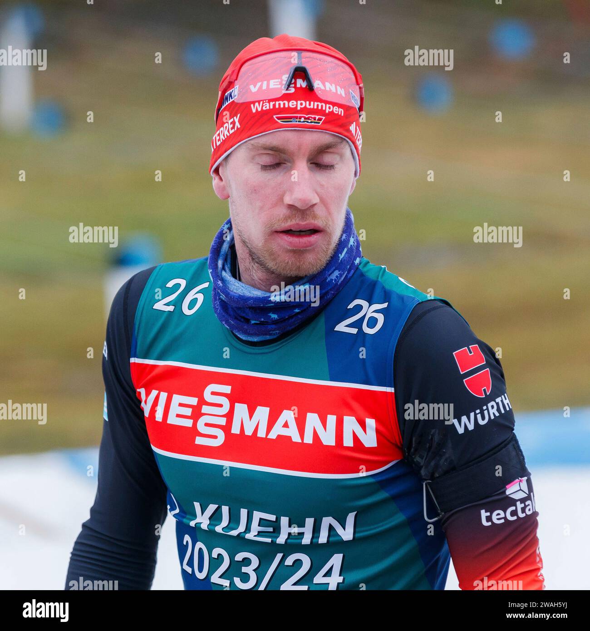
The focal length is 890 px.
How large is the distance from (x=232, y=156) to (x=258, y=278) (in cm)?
31

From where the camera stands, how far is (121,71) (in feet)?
70.5

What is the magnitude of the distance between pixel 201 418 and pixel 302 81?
34.0 inches

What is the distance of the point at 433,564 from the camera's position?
218 cm

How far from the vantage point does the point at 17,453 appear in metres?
6.28

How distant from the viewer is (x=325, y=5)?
80.6 ft

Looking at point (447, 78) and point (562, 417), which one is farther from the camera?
point (447, 78)

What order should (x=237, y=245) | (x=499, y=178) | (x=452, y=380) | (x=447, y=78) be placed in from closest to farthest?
(x=452, y=380), (x=237, y=245), (x=499, y=178), (x=447, y=78)

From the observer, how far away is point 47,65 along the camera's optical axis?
21219mm

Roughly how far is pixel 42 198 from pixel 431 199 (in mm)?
6257

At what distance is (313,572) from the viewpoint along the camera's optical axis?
2102 mm

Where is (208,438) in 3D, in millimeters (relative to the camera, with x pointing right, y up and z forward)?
(-209, -298, 2162)

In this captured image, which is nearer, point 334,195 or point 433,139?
point 334,195

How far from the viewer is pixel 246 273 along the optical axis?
2.30 metres

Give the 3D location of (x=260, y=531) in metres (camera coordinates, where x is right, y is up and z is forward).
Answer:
(-0.08, -0.51, 2.11)

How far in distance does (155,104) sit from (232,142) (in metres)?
18.6

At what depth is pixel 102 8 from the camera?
932 inches

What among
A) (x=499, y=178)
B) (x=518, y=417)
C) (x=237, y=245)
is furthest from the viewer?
(x=499, y=178)

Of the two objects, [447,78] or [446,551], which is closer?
[446,551]

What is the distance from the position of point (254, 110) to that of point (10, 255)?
32.8 ft

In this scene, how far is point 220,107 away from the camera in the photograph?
2434mm

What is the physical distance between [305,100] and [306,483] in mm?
908
